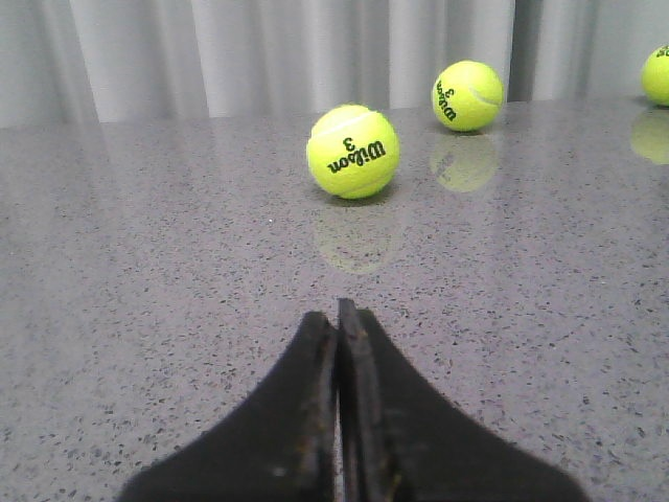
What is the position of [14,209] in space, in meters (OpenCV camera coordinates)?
(-0.242, -0.015, 0.393)

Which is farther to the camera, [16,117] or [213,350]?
[16,117]

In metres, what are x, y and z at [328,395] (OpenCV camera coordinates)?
(-0.001, 0.029, 0.089)

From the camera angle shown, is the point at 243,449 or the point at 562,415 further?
the point at 562,415

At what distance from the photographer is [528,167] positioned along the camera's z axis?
1.359ft

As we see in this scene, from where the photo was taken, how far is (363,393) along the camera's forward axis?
0.254 ft

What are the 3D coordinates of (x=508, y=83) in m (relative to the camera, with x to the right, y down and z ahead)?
(0.198, -0.167, 0.591)

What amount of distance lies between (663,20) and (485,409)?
0.549 m

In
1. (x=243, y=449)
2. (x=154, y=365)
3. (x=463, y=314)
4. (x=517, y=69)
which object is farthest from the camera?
(x=517, y=69)

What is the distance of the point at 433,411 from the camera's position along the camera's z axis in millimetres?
70

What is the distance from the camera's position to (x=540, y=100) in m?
0.604

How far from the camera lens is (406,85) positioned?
1.915ft

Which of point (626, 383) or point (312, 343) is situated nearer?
point (312, 343)

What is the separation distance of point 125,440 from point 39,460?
0.029 metres

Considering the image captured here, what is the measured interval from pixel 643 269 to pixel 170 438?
24.1cm

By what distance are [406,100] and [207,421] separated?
1.558 feet

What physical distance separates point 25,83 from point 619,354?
644mm

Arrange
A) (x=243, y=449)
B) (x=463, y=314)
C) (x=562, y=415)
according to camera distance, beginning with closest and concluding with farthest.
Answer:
(x=243, y=449) → (x=562, y=415) → (x=463, y=314)

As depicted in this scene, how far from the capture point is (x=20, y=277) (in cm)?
29.9

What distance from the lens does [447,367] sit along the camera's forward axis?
213 millimetres

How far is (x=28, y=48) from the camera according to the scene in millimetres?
580

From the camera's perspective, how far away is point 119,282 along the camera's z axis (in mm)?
287

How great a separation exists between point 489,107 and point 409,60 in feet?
0.448
